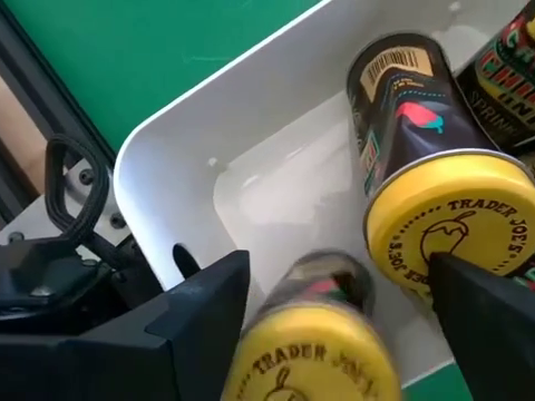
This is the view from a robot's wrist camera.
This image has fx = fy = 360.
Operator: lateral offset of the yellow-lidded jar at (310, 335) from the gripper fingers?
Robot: 0.7 cm left
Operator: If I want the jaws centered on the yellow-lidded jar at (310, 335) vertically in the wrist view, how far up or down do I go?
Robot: 0.2 cm down
